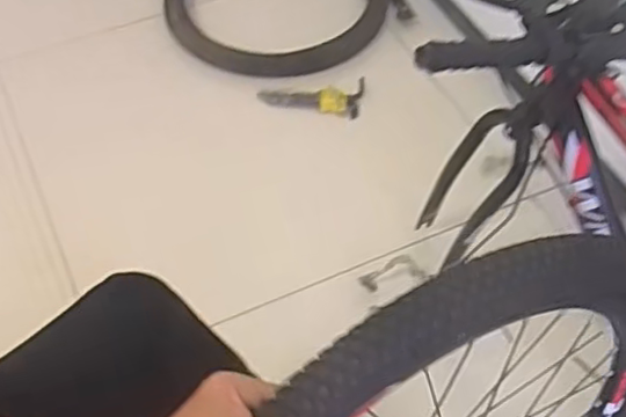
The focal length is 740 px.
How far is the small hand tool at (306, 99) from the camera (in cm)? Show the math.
Opposite edges: (257, 97), (365, 84)
Real size across the view ≈ 21.8 cm
Apparent size = √((365 − 257)² + (97 − 84)²) = 109 px
Depth = focal length × real size / apparent size = 740 × 21.8 / 109 = 148.0 cm
